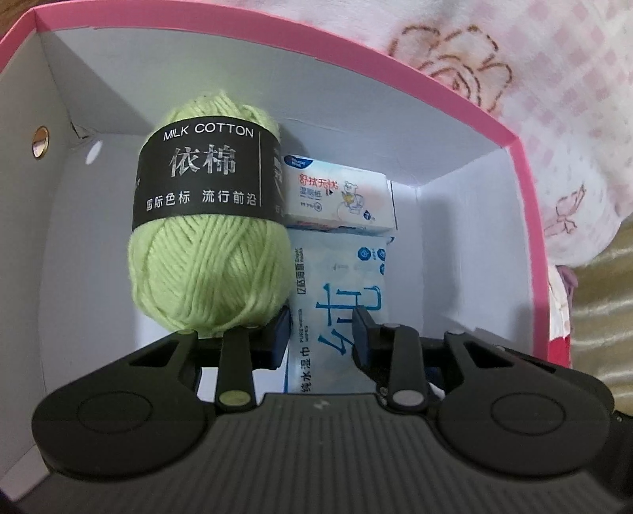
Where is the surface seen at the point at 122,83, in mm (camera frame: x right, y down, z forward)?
(-99, -81, 107)

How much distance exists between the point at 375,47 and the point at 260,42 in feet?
0.20

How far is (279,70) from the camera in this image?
115 mm

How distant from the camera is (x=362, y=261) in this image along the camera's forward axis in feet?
0.58

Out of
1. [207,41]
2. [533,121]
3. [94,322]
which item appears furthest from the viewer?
[533,121]

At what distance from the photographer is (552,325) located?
0.31 metres

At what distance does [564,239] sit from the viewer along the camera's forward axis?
259 millimetres

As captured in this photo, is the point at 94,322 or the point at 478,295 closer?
the point at 94,322

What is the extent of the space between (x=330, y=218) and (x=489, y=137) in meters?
0.12

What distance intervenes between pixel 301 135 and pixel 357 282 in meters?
0.09

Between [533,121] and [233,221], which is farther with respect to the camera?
[533,121]

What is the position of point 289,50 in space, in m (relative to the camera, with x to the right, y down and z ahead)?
(-0.012, -0.081, 0.103)

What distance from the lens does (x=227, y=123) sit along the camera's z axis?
4.32 inches

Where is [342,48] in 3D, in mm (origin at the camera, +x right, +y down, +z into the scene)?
(10, -81, 103)

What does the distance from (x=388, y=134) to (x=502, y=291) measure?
0.12 m

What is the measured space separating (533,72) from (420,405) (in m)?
0.20

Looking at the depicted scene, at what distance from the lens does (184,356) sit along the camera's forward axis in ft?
0.25

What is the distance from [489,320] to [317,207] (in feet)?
0.44

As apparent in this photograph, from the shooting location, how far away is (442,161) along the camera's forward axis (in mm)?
196

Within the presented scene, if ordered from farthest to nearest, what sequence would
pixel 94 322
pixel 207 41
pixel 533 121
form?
pixel 533 121
pixel 94 322
pixel 207 41

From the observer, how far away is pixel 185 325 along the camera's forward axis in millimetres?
108

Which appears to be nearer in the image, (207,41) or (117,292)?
(207,41)

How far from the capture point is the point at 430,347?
0.300ft
